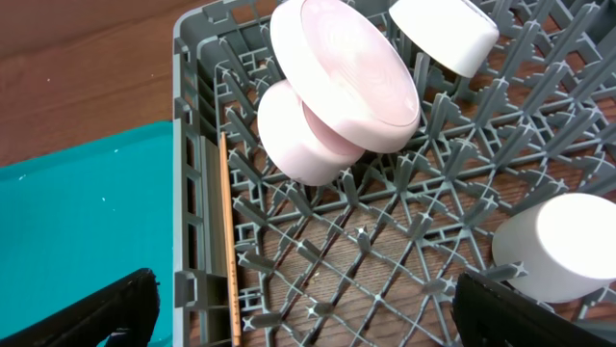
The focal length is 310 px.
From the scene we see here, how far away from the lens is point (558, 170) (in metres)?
0.33

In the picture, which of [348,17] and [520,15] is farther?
[520,15]

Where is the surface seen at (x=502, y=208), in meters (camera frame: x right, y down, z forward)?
(0.203, 0.037, 0.319)

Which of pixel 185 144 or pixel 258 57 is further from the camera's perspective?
pixel 258 57

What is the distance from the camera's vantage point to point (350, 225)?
351 mm

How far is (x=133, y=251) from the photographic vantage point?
1.301ft

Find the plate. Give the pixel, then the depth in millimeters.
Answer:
(347, 66), 272 millimeters

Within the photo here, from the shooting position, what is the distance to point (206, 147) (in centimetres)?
37.0

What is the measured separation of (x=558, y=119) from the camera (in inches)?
12.86

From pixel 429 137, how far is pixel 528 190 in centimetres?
11.1

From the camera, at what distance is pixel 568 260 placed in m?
0.20

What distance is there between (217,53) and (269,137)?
0.734 feet

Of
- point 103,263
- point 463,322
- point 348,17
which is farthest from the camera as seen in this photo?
point 103,263

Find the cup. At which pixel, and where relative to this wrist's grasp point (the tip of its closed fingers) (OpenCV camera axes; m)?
[557, 245], offset (0.168, 0.014, 0.110)

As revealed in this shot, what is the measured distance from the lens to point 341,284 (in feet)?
1.07

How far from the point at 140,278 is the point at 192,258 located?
23.0 centimetres

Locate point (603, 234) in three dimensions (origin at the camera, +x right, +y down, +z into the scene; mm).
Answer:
(186, 39, 193)

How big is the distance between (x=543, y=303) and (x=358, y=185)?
19.9 cm

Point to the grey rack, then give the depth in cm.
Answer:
(192, 173), 33.2 cm

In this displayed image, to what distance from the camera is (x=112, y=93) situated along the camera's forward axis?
525 mm
